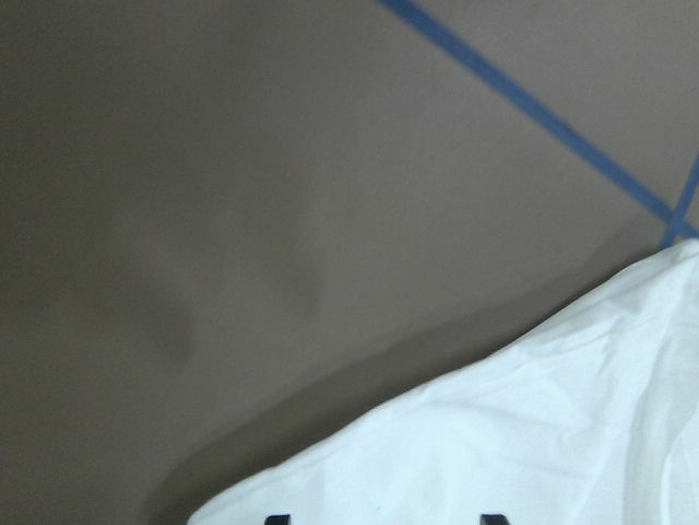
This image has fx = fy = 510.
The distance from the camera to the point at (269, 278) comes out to 206 mm.
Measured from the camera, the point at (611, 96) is 252 mm away.
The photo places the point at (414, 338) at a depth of 231 mm.
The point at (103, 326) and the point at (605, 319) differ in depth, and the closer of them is the point at (103, 326).
